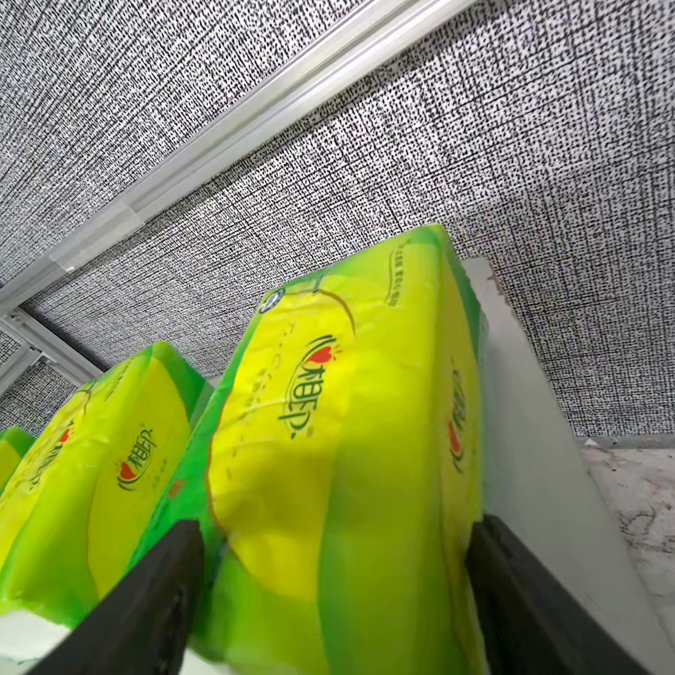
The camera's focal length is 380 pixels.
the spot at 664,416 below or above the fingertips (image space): above
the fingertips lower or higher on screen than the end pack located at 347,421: lower
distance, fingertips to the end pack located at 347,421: 0.03 m
